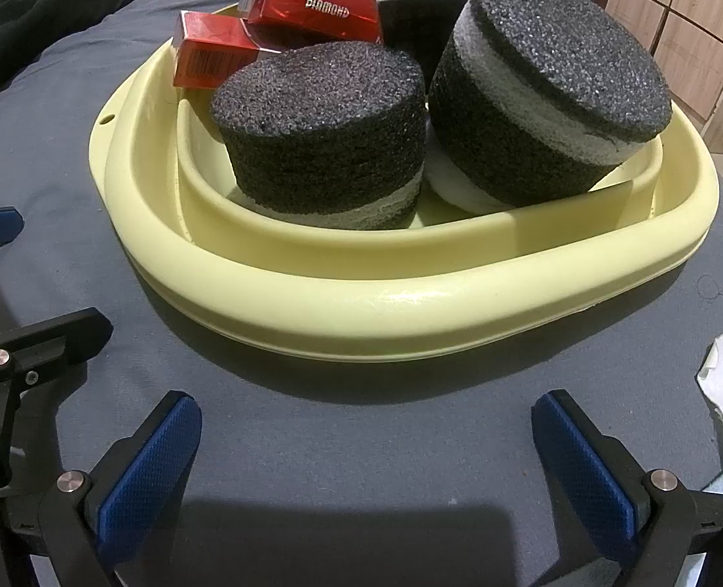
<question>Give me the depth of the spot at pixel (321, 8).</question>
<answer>I'd say 14.7 cm.</answer>
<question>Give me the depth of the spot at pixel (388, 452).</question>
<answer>I'd say 10.5 cm.</answer>
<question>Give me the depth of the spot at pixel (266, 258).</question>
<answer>I'd say 11.3 cm.</answer>
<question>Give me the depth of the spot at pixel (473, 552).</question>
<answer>I'd say 8.8 cm.</answer>
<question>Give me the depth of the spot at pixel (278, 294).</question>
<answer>I'd say 8.9 cm.</answer>
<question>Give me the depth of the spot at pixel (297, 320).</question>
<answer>I'd say 8.8 cm.</answer>
